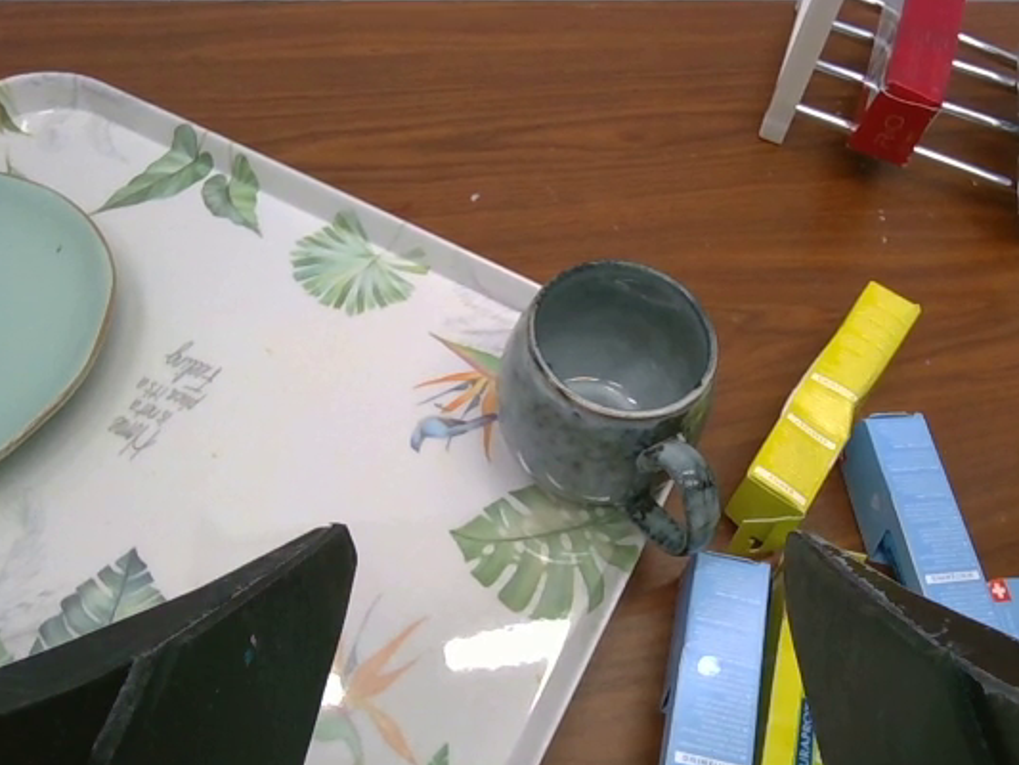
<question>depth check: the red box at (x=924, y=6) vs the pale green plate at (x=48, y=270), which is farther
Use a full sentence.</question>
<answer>Between the red box at (x=924, y=6) and the pale green plate at (x=48, y=270), the one lying at greater depth is the red box.</answer>
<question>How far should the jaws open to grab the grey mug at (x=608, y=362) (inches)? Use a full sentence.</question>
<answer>To grasp the grey mug at (x=608, y=362), the gripper must open about 3.5 in.</answer>
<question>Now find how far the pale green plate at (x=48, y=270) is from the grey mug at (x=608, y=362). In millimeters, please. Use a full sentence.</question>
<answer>The vector from the grey mug at (x=608, y=362) to the pale green plate at (x=48, y=270) has a length of 280 mm.</answer>
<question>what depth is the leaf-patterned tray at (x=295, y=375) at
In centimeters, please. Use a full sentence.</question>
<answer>From the viewpoint of this photo, the leaf-patterned tray at (x=295, y=375) is 36.8 cm away.</answer>
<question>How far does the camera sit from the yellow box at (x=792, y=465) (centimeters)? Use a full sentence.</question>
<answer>The yellow box at (x=792, y=465) has a depth from the camera of 34.3 cm.</answer>
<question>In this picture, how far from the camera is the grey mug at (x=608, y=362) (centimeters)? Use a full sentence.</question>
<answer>The camera is separated from the grey mug at (x=608, y=362) by 37.1 cm.</answer>
